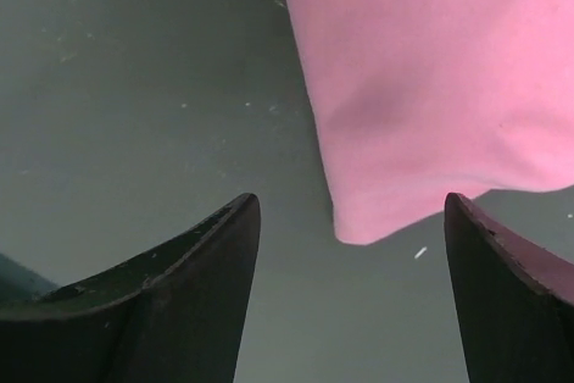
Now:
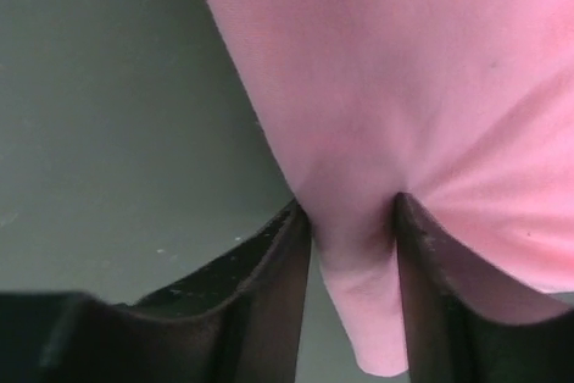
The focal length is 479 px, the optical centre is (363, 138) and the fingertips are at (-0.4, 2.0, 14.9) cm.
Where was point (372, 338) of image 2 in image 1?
[355, 196]
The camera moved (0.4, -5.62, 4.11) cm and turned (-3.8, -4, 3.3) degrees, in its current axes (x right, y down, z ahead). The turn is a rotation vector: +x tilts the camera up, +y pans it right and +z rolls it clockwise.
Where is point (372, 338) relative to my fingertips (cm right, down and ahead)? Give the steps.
Match in image 1: (355, 196)
Lens distortion: small
With the camera's turn undone = (355, 196) rotated by (3.8, 4, -3.3) degrees = (391, 163)
Shift in y = 163 - 338 = -175 px
Pixels from centre = 163 - 138 = 25 px
Depth = (focal length * move down - pixels from centre * move ahead) / shift = (479 * (-5.62) - 25 * 4.11) / (-175) = (-2691.98 - 102.75) / (-175) = -2794.73 / (-175) = 16.0 cm
Right of the camera = (x - centre x) * depth / focal length = (372 - 363) * 16.0 / 479 = 0.3 cm
Down from the camera = (y - centre y) * depth / focal length = (338 - 138) * 16.0 / 479 = 6.7 cm
From the fingertips = (right, down, depth) - fingertips = (0.3, 6.7, 16.0) - (-0.4, 2.0, 14.9) = (0.7, 4.7, 1.1) cm
If I closed now, would that point be between the fingertips? no
